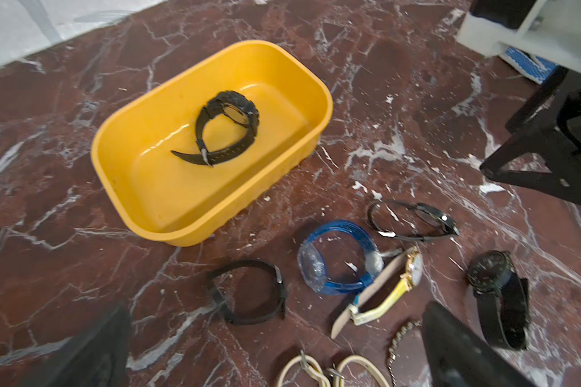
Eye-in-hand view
The black watch @ [500, 289] is roughly 48 mm across.
